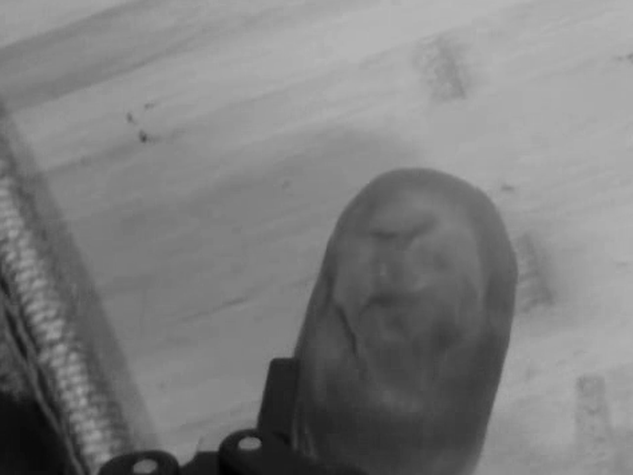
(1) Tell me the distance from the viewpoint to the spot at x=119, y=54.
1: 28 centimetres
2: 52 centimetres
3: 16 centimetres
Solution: 1
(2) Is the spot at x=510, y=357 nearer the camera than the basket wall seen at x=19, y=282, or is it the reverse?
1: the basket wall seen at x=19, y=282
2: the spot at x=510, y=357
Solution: 1
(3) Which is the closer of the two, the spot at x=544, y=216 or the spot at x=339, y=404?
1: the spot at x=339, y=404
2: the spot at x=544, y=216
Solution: 1
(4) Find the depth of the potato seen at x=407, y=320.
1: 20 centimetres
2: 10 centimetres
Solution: 1
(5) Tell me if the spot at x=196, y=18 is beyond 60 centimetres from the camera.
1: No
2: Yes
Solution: 1
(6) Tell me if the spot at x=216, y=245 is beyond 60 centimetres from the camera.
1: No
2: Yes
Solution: 1
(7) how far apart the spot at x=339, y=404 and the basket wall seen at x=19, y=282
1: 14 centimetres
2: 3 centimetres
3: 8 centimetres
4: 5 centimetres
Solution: 3
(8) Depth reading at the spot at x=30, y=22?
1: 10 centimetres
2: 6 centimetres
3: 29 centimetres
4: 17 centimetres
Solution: 3
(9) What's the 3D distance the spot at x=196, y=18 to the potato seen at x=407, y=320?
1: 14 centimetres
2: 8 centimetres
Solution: 1
